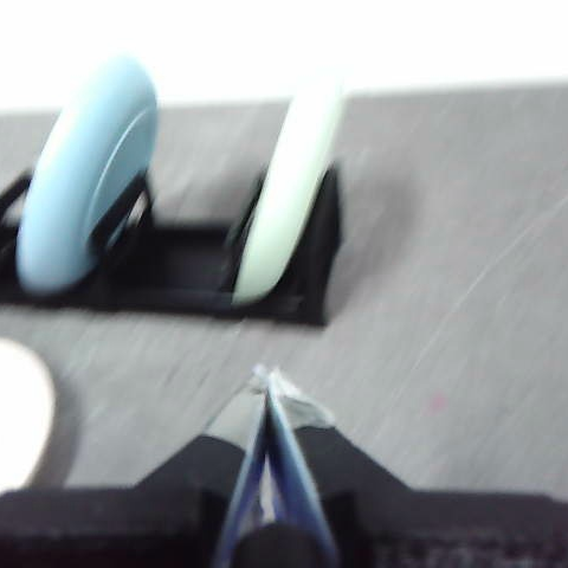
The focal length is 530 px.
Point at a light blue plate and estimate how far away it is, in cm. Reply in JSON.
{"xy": [99, 144], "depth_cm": 35.3}
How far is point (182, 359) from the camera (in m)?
0.399
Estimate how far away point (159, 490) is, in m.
0.058
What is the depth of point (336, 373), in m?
0.369
